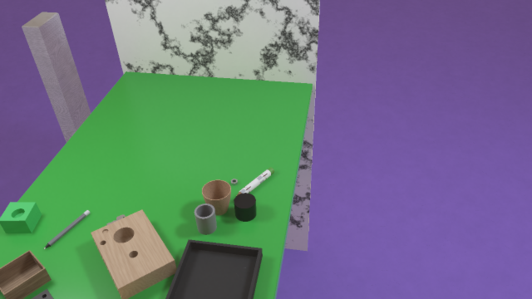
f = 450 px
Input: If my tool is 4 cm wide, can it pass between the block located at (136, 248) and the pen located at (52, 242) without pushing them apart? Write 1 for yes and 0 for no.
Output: 1
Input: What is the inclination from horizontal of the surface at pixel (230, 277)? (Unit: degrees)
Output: 0
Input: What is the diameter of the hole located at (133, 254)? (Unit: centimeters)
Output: 2
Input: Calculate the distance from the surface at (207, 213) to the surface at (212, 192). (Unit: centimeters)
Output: 6
